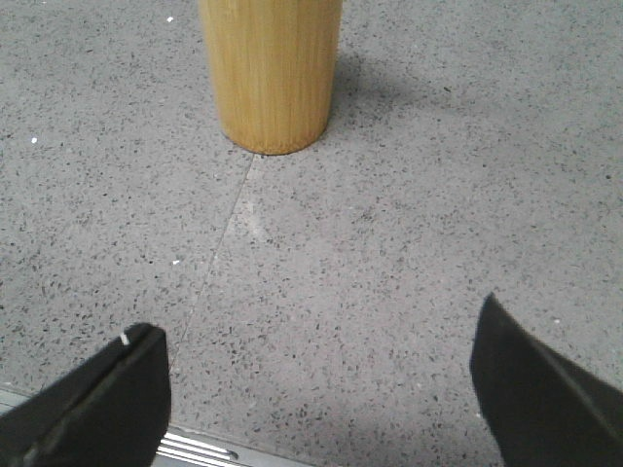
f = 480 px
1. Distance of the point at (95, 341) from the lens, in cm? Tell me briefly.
The distance from the camera to the point at (95, 341) is 26 cm.
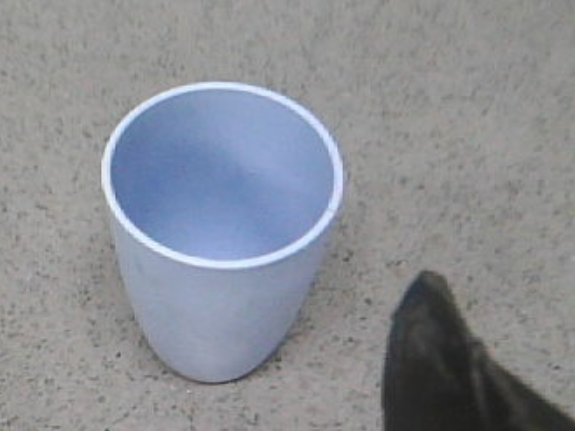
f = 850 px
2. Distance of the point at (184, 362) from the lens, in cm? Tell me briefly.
The distance from the camera to the point at (184, 362) is 33 cm.
